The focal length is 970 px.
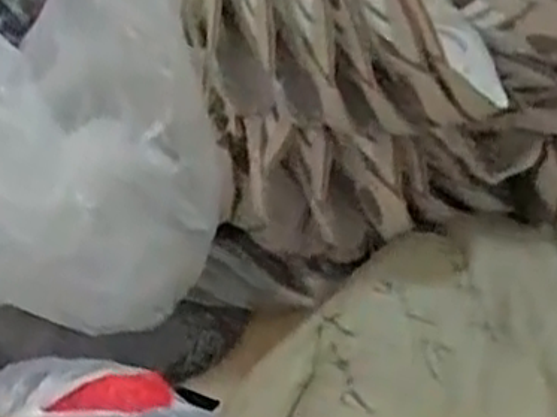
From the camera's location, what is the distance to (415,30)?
0.967 m

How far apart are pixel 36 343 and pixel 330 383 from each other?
1.176ft

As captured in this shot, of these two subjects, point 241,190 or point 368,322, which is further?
point 241,190

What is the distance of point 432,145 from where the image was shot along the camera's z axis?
3.450 feet

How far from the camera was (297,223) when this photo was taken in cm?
116.6

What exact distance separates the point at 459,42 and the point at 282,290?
14.00 inches

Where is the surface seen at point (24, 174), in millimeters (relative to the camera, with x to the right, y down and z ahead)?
(-260, -34, 1033)

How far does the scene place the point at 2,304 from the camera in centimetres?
106.8

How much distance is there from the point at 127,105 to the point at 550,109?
475mm

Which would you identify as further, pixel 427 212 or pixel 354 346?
pixel 427 212

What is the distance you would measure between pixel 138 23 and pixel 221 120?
14.1 cm

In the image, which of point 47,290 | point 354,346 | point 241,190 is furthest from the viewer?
point 241,190

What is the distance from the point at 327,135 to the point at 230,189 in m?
0.145

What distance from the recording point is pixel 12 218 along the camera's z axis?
1.034m

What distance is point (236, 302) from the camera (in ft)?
3.833

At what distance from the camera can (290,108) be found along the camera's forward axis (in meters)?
1.075

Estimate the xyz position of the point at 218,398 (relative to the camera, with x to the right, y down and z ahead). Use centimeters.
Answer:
(-6.8, 21.6, 110.4)

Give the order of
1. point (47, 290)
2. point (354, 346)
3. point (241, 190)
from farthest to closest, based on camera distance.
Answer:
point (241, 190) > point (47, 290) > point (354, 346)

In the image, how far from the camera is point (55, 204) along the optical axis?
3.408 feet

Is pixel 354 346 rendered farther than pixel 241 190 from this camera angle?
No

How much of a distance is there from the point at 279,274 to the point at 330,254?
7.3 cm

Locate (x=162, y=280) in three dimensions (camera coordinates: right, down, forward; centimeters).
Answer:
(-12.7, 7.9, 107.7)

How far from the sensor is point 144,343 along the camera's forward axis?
1085mm
